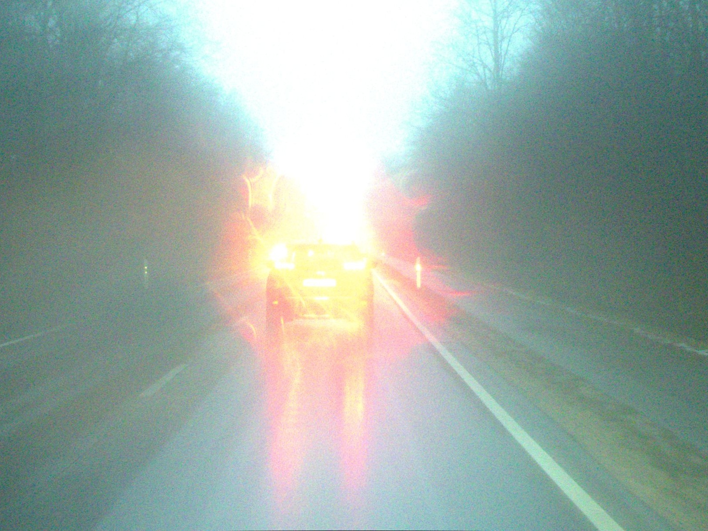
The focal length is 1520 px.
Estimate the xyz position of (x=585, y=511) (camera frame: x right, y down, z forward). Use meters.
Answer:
(1.35, 1.43, 8.90)

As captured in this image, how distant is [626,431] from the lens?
12798 mm

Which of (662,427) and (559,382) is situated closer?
(662,427)

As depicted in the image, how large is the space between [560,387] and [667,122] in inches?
1114

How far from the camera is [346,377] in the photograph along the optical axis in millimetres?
23387

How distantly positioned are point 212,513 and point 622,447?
409cm

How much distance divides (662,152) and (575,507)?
38.4 m

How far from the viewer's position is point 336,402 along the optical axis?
23.4 m

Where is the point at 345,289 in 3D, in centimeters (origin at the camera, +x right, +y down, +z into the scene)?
(-13, 36, 2339)

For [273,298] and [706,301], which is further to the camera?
[706,301]

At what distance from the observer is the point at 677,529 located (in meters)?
8.53

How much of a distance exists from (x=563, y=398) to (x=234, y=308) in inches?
355

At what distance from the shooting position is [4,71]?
6587 cm

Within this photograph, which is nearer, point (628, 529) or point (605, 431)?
point (628, 529)

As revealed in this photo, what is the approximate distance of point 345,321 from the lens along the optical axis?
23.5 metres

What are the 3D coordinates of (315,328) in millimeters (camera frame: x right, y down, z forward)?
(-601, 977, 23413)

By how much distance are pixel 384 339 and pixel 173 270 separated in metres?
26.7

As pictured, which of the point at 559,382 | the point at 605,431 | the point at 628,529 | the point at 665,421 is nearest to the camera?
the point at 628,529

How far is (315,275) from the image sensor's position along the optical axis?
2333 cm

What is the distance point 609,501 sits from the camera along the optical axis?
870cm

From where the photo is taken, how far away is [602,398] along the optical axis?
606 inches

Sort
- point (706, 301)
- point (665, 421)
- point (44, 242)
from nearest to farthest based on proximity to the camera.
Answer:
point (665, 421), point (706, 301), point (44, 242)

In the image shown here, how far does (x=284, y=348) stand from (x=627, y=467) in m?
13.1
